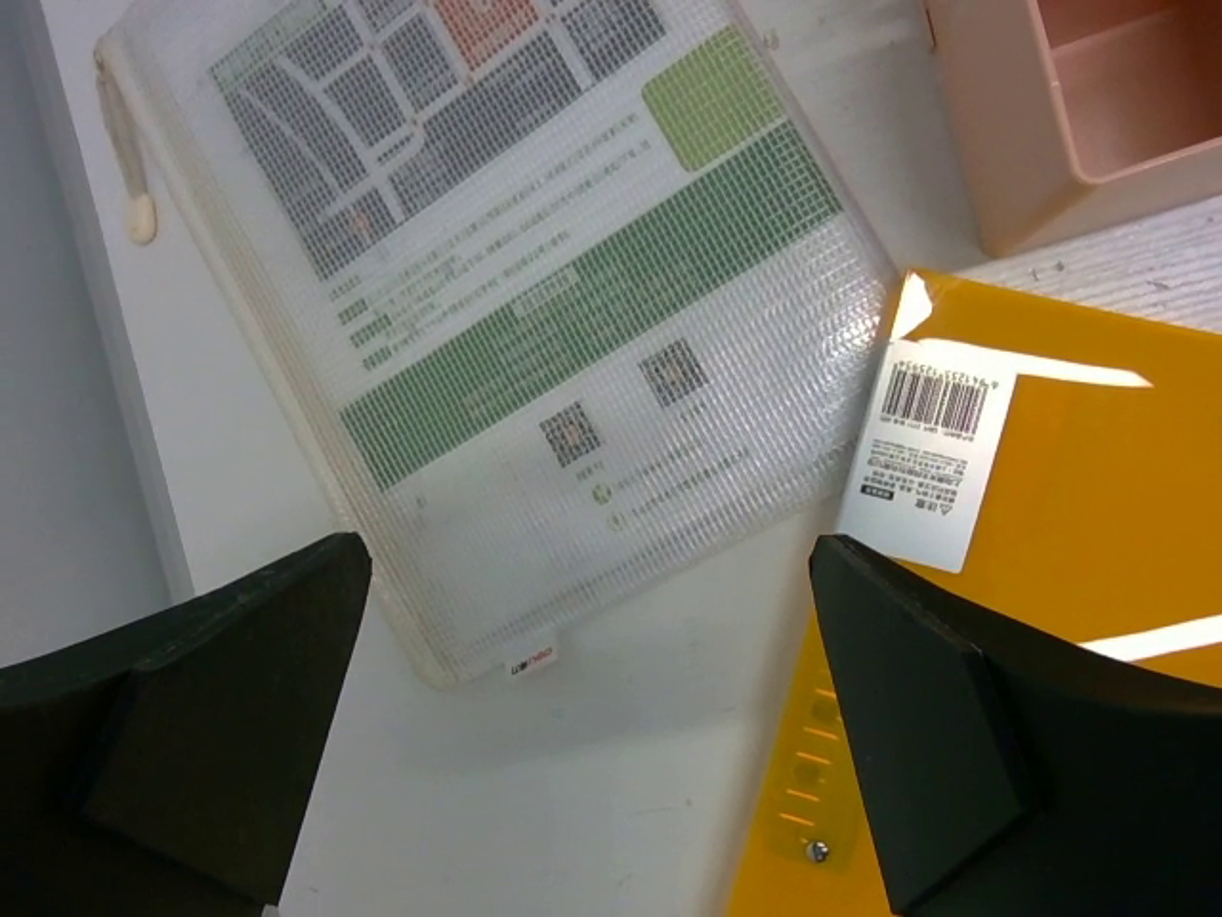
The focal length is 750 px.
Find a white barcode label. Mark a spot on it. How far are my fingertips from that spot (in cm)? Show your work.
Where the fingertips would meet: at (586, 550), depth ≈ 14.9 cm
White barcode label: at (940, 405), depth ≈ 24.0 cm
Ahead = object depth - fingertip depth = 24.0 - 14.9 = 9.1 cm
Right of the fingertips ≈ 11.0 cm
Down from the fingertips ≈ -3.7 cm
Distance = √(ahead² + right² + down²) = √(9.1² + 11.0² + (-3.7)²) = 14.7 cm
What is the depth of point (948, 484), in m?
0.24
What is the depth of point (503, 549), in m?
0.30
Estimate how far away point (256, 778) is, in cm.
10.5
